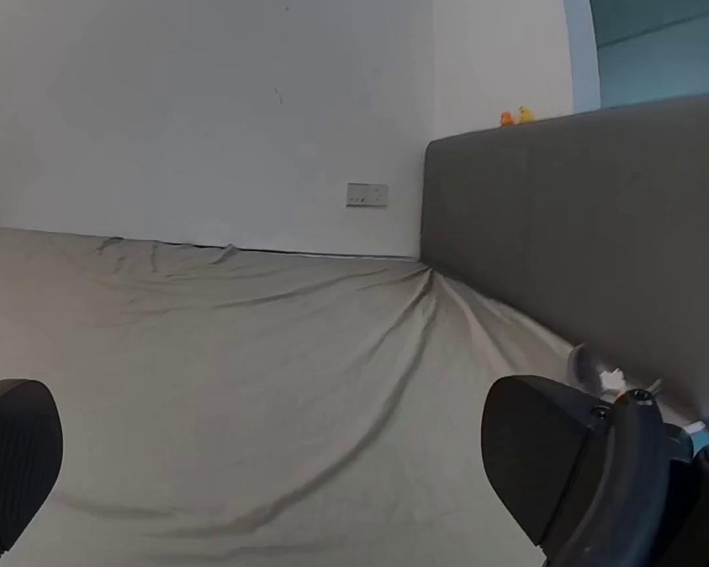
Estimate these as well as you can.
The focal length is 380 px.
How far is the surface at (259, 358) located from the surface at (16, 216)?
A) 60 in
B) 132 in
C) 196 in
D) 89 in
-> A) 60 in
Between the surface at (245, 143) and the surface at (123, 459), which is nearer the lens?
A) the surface at (123, 459)
B) the surface at (245, 143)
-> A) the surface at (123, 459)
Which is farther away in this picture, the surface at (401, 2) or the surface at (259, 358)?
A) the surface at (259, 358)
B) the surface at (401, 2)
-> B) the surface at (401, 2)
In this image, is the surface at (16, 216) over 30 in away from the camera?
A) No
B) Yes
-> B) Yes
The surface at (587, 154): more than 60 in from the lens or not?
A) Yes
B) No
-> B) No
For this image, is the surface at (119, 297) less than 60 in away from the camera?
A) Yes
B) No
-> A) Yes
